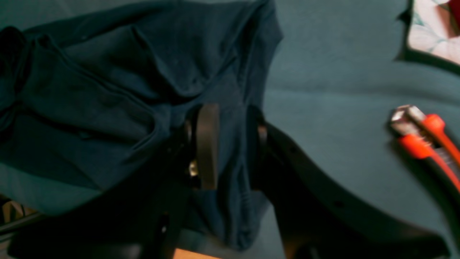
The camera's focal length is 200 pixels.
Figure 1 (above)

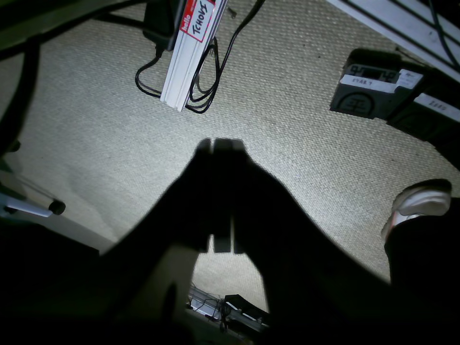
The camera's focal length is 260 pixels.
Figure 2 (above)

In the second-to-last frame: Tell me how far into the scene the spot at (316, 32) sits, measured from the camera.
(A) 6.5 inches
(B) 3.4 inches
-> A
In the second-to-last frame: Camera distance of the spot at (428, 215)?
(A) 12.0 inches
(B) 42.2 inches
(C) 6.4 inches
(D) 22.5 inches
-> C
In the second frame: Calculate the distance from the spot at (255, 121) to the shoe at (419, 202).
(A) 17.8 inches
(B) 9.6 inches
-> A
